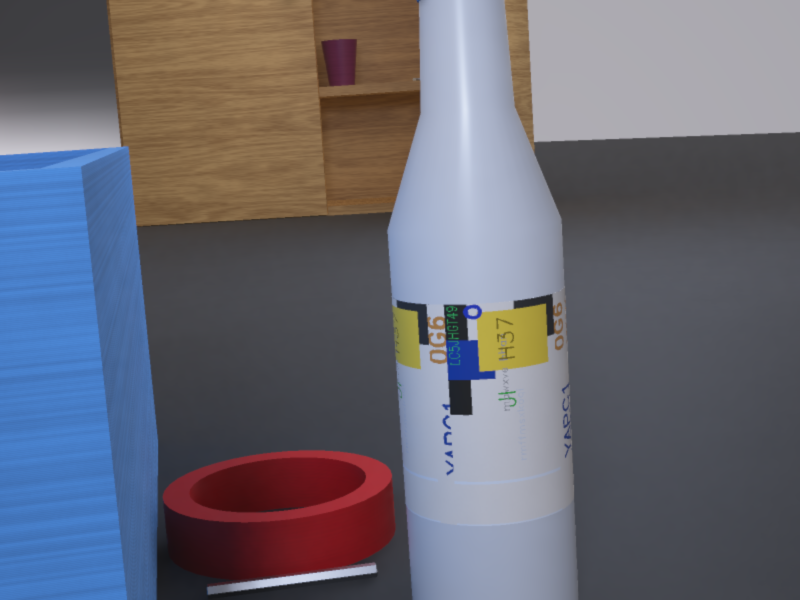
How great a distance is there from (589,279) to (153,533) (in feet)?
2.578

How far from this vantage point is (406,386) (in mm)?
403

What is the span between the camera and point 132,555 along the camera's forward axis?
32.3cm

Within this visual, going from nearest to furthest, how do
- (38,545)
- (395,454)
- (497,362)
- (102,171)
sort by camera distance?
(38,545) < (102,171) < (497,362) < (395,454)

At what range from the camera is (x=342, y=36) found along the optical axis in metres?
2.346

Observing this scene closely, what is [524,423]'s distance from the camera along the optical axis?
15.36 inches

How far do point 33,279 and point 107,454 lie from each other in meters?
0.044

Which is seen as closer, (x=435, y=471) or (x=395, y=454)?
(x=435, y=471)

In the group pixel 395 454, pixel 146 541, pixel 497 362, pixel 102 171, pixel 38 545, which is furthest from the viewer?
pixel 395 454

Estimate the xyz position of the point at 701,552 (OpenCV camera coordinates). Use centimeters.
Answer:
(11.8, 9.9, 46.3)

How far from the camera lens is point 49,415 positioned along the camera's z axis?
274mm

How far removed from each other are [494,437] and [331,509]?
107 mm

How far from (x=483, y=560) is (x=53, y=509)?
166 mm

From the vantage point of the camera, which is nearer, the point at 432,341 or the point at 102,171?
the point at 102,171

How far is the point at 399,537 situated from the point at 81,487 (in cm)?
24.3

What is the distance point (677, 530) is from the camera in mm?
489

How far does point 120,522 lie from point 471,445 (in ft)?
0.453

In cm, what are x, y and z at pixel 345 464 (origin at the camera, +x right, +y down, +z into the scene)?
(-2.5, 7.4, 53.5)

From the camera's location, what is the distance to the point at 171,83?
87.09 inches

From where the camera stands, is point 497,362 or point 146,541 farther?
point 146,541

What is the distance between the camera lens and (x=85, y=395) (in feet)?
0.902

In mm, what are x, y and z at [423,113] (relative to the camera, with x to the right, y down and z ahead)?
(8, -63, 397)

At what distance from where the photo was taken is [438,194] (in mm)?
384
